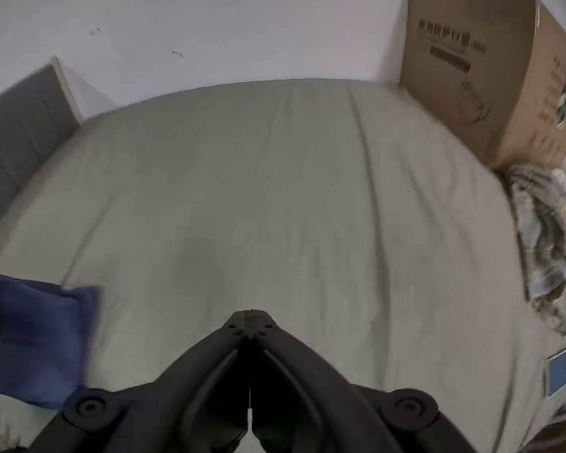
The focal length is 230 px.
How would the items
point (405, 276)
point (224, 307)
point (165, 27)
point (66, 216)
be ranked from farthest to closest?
point (165, 27)
point (66, 216)
point (405, 276)
point (224, 307)

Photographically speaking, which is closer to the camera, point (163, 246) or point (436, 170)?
point (163, 246)

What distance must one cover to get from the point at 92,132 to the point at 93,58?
14.74 inches

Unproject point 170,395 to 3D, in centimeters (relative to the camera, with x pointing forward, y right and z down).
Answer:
(4.8, -2.9, 4.8)

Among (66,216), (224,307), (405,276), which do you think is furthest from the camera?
(66,216)

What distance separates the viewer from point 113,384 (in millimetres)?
183

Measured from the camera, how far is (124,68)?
66.2 centimetres

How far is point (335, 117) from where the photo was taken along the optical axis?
567 millimetres

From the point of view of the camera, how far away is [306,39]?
69.7 cm

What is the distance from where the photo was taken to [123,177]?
42.3 cm

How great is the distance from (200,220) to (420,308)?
0.34 m

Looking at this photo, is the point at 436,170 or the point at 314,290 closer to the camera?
the point at 314,290

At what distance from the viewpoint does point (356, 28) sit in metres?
0.66

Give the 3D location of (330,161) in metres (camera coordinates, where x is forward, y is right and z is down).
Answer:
(0.441, 0.095, -0.127)

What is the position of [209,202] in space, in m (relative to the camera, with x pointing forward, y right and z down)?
(0.370, -0.122, -0.040)

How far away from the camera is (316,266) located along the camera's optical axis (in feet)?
0.98

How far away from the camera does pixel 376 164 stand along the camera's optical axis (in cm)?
43.8

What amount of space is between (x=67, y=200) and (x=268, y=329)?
59.1 cm

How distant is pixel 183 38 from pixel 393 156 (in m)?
0.85

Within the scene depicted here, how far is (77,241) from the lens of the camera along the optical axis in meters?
0.31

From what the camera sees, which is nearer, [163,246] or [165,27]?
[163,246]

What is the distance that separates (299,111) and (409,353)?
0.60 meters
